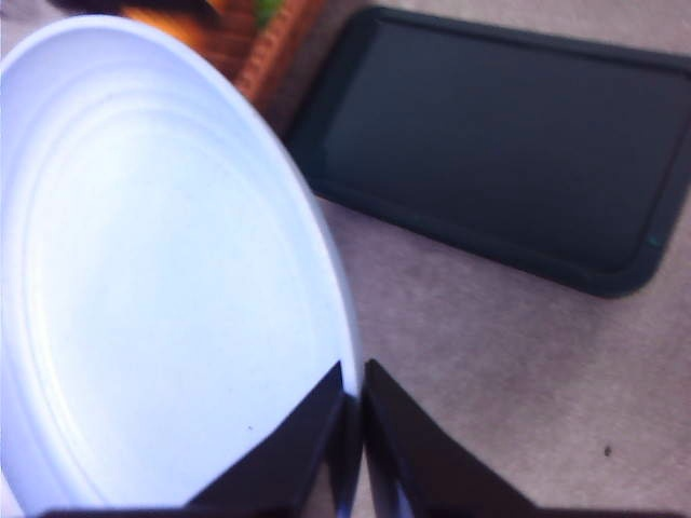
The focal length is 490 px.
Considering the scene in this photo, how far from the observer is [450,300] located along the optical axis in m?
0.304

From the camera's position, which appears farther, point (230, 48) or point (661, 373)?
point (230, 48)

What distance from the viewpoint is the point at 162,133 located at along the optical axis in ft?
0.529

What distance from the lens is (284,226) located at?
0.143m

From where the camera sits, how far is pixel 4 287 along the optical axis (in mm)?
204

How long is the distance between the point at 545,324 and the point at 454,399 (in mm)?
69

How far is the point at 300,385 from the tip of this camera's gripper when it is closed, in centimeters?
2.9

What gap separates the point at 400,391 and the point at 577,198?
242 millimetres

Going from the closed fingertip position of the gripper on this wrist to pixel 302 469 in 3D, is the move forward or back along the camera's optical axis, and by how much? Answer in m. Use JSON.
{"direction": "back", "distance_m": 0.050}

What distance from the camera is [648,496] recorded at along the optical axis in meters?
0.243

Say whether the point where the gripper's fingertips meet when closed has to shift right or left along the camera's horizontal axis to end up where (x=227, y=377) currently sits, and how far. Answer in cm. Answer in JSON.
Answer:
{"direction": "left", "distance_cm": 4.3}

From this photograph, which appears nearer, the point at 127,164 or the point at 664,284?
the point at 127,164

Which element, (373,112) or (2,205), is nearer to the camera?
(2,205)

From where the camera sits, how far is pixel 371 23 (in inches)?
15.36

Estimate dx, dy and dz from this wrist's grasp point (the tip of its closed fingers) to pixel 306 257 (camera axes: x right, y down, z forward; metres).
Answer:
(-0.015, -0.030, 0.017)

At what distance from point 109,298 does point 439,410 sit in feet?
0.621

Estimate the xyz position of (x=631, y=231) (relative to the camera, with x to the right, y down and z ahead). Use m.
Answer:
(0.160, -0.015, 0.282)

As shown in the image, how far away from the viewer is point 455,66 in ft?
1.162

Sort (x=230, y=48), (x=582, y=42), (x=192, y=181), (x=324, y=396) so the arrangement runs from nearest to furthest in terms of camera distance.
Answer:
(x=324, y=396) → (x=192, y=181) → (x=582, y=42) → (x=230, y=48)

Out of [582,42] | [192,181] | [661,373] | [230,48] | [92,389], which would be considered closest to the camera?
[192,181]

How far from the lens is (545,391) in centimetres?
27.2

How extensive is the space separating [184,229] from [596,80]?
0.932 feet

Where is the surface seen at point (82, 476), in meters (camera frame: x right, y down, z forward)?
(-0.108, 0.087, 0.195)

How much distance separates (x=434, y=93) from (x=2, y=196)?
0.886ft

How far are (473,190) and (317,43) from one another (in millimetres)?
192

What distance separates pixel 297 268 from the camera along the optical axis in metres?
0.143

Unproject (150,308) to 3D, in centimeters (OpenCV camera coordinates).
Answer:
(-7.3, 1.8, 17.5)
